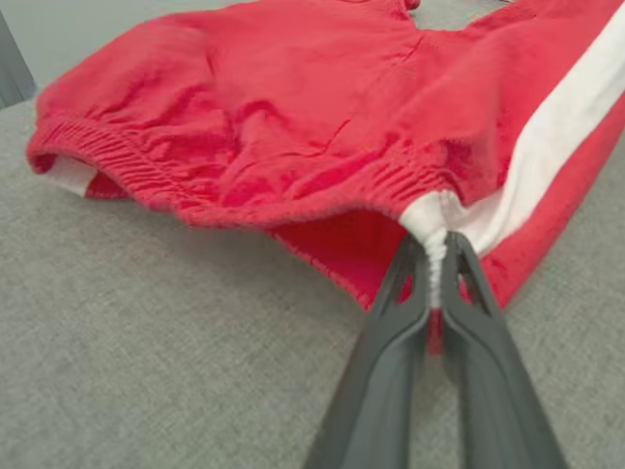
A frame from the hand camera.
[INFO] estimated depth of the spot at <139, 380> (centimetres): 15.3
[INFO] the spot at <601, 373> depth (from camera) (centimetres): 13.8
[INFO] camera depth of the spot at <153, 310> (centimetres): 17.0
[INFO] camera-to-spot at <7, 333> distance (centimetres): 17.1
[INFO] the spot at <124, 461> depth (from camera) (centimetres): 13.6
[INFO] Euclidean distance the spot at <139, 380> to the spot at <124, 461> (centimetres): 2.4
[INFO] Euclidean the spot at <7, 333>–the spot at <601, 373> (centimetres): 19.7
